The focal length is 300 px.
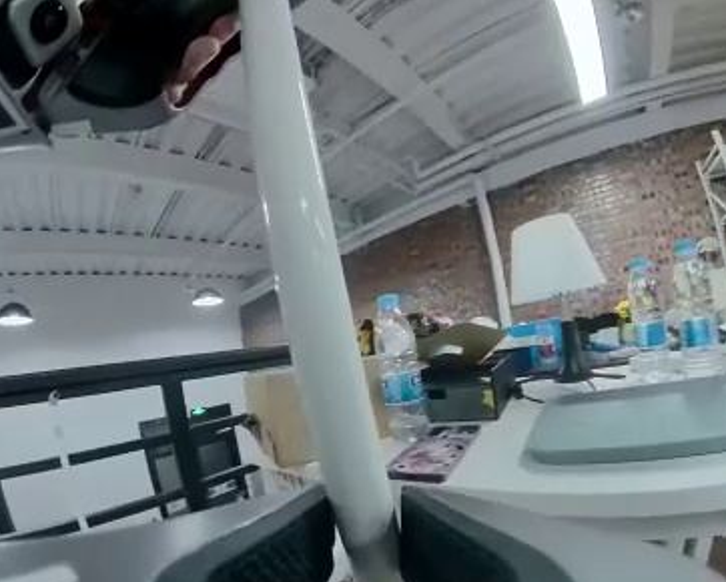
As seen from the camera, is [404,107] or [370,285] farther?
[370,285]

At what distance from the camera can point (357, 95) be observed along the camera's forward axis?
7.714 feet

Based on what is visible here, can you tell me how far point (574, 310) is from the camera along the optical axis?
2472 mm

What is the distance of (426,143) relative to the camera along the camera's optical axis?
3008mm

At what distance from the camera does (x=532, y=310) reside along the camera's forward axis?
2.740m

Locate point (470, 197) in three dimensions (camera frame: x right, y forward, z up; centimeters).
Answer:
(116.3, 322.3, 104.4)

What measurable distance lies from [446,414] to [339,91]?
2602mm

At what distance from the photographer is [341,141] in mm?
2561

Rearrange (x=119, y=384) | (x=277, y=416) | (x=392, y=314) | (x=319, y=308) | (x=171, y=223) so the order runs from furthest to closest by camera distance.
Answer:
(x=171, y=223) > (x=119, y=384) > (x=392, y=314) > (x=277, y=416) > (x=319, y=308)

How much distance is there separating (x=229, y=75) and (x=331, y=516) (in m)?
2.283

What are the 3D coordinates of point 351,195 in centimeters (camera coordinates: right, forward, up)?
(-14.6, 398.9, 125.8)

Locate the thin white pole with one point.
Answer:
[309, 239]

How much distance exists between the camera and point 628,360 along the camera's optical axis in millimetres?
638

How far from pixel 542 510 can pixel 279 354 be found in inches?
39.79

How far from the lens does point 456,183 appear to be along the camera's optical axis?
322.5 cm

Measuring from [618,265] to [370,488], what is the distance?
3147 mm

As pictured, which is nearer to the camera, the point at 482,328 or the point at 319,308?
the point at 319,308

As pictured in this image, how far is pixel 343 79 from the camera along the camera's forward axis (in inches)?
85.42
